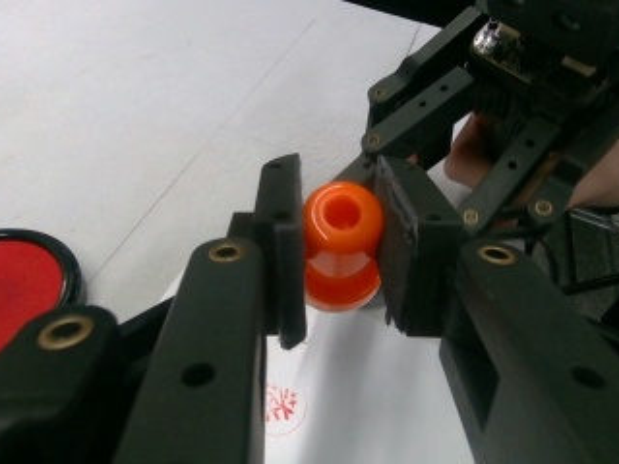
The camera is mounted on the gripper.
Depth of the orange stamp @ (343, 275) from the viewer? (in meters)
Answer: In camera coordinates, the orange stamp @ (343, 275) has a depth of 0.101 meters.
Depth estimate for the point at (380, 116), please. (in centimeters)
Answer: Relative to the camera, the point at (380, 116) sits at a depth of 17.1 centimeters.
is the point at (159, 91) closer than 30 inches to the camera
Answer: yes
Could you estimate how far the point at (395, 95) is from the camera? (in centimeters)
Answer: The distance from the camera to the point at (395, 95) is 16.6 centimeters.
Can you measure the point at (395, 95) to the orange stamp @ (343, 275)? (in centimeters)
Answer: The distance of the point at (395, 95) from the orange stamp @ (343, 275) is about 9.6 centimeters.
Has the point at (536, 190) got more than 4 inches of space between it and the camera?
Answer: yes
